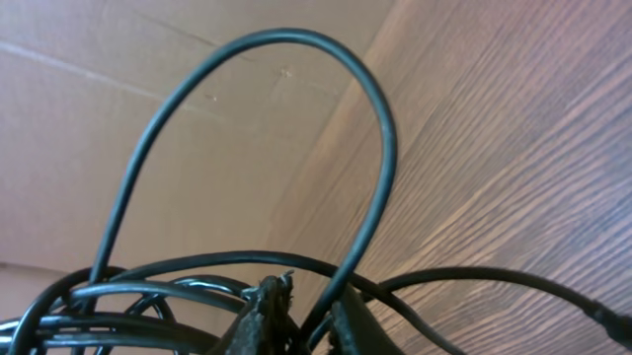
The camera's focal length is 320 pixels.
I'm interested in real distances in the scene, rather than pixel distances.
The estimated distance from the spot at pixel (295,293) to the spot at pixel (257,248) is 32.0 centimeters.
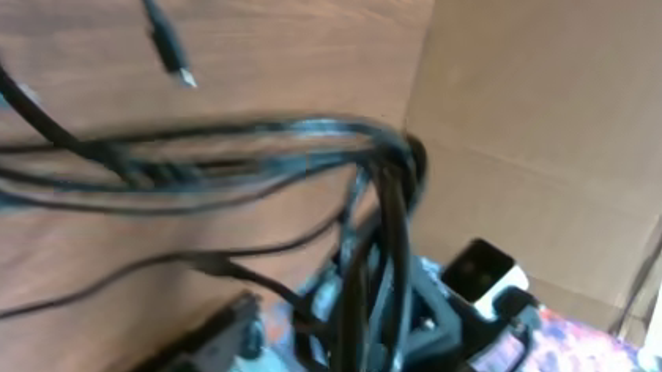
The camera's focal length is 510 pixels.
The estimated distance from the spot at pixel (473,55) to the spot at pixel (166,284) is 57.2 centimeters.
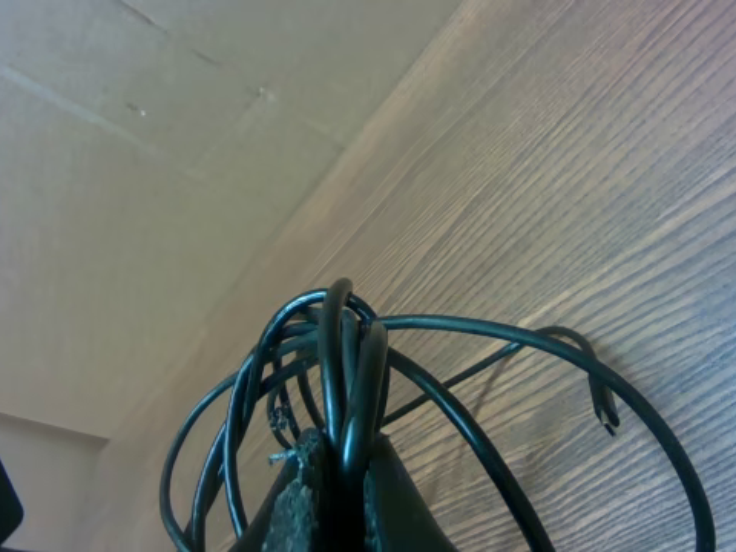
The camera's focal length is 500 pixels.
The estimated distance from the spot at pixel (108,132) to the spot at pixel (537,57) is 47.7 centimeters.
